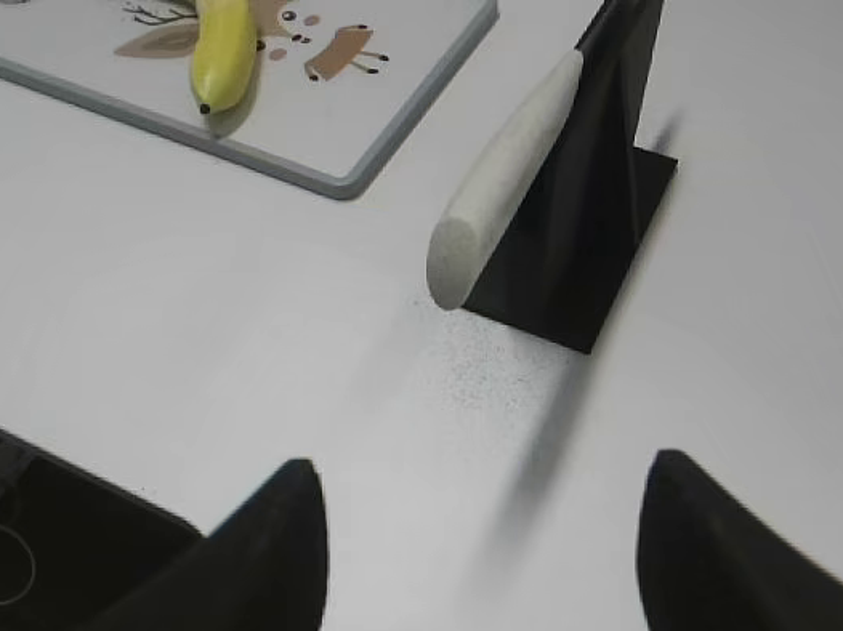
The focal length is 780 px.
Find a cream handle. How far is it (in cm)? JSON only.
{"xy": [505, 168], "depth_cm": 27.6}
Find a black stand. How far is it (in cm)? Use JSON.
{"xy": [596, 226], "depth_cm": 42.8}
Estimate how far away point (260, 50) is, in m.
0.536
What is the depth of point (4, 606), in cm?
93.5
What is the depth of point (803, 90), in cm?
52.2
